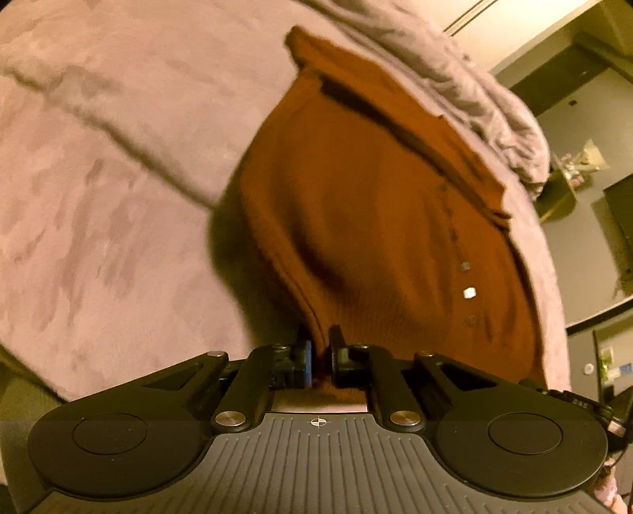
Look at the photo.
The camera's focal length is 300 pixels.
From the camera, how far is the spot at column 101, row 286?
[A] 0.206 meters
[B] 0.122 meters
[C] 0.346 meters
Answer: B
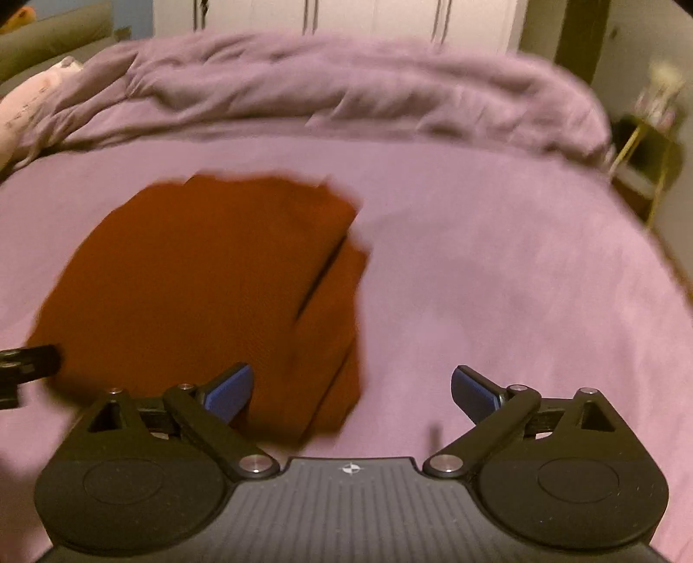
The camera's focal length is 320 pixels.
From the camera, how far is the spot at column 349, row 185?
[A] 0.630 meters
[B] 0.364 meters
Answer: B
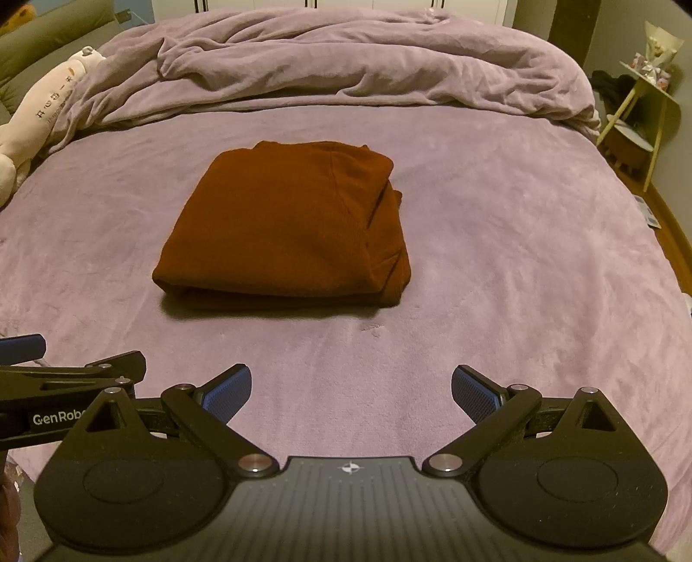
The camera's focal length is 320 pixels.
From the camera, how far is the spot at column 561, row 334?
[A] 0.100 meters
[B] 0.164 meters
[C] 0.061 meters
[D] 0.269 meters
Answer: D
